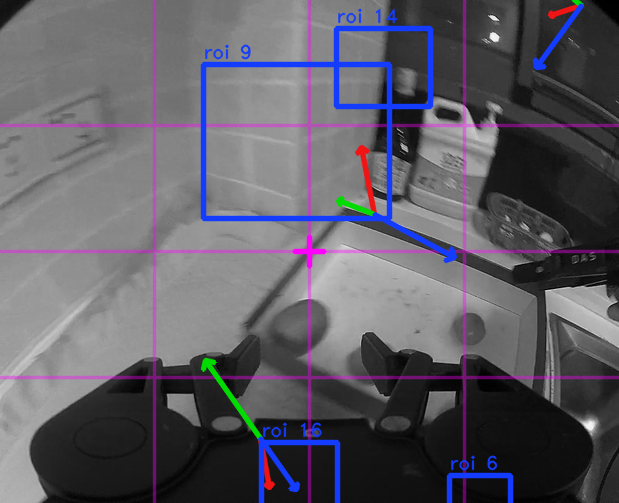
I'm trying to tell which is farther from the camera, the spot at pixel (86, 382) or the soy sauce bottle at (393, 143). The soy sauce bottle at (393, 143).
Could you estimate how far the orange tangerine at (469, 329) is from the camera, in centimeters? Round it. Around 30 cm.
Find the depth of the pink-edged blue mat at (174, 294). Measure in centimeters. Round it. Around 37 cm.
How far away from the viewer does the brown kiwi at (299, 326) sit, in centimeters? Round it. Around 29 cm.
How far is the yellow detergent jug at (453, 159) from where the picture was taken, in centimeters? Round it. Around 46 cm.
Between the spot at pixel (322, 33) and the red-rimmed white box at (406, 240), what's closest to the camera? The spot at pixel (322, 33).
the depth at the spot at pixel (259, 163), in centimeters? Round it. Around 37 cm.
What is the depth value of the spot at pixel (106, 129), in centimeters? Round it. Around 26 cm.
